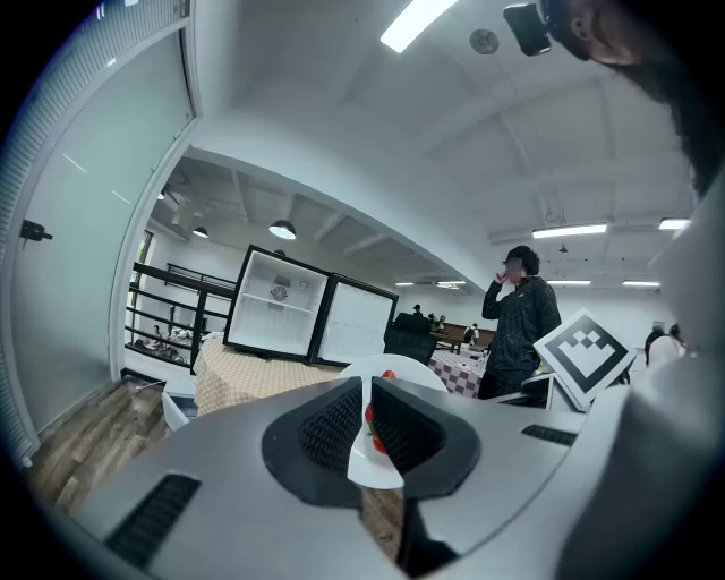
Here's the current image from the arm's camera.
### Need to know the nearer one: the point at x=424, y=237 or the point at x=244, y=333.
Closer: the point at x=244, y=333

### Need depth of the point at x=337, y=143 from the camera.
172 cm, roughly.

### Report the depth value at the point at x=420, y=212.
Roughly 238 cm from the viewpoint.

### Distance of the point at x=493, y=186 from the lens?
Approximately 229 cm.

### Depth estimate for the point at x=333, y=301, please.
84 cm from the camera.

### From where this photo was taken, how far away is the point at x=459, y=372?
About 138 cm from the camera.

